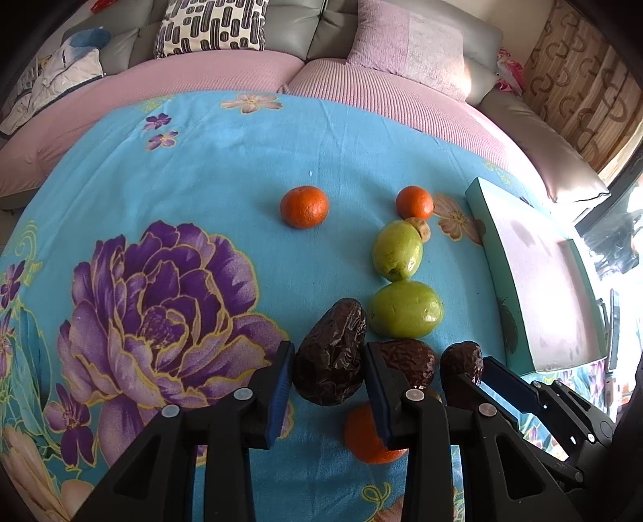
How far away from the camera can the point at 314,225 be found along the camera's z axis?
0.587 ft

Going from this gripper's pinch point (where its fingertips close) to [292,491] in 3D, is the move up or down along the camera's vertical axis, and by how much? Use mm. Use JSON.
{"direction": "down", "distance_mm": 80}

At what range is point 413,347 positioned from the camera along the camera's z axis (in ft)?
0.447

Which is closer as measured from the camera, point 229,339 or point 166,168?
point 229,339

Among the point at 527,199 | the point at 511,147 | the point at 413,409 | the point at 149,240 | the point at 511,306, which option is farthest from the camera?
the point at 511,147

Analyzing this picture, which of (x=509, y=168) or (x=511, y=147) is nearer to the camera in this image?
(x=509, y=168)

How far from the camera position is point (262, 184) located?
0.197 meters

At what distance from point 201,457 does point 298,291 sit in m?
0.120

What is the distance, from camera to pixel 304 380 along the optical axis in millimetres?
106

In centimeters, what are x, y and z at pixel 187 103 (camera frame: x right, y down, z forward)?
(-19.9, -25.9, 24.3)

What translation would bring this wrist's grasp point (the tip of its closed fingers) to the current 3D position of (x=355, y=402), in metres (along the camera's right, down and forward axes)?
(0.018, 0.036, 0.003)

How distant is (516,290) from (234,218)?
24.0cm

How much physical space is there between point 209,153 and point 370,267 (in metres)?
0.192

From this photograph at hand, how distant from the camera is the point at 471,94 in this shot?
624 mm

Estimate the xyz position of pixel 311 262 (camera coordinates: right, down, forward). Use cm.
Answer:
(-1.0, -1.4, 17.0)

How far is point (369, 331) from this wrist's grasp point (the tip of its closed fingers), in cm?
3.7

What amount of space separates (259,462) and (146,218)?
19.2 centimetres

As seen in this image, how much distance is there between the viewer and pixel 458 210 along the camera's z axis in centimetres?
25.0

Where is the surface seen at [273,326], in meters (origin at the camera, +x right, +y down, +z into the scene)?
(-0.031, 0.026, 0.144)

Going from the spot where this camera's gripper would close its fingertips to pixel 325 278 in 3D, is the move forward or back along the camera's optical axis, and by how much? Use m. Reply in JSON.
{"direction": "forward", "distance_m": 0.037}

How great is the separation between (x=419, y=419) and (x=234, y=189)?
203 millimetres

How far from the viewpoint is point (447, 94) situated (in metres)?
0.531

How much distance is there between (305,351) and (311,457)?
67mm

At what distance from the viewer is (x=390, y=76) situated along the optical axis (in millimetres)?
481

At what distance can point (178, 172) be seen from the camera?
7.25 inches

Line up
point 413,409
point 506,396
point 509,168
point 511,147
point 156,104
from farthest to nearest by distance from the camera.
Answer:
1. point 511,147
2. point 509,168
3. point 156,104
4. point 506,396
5. point 413,409
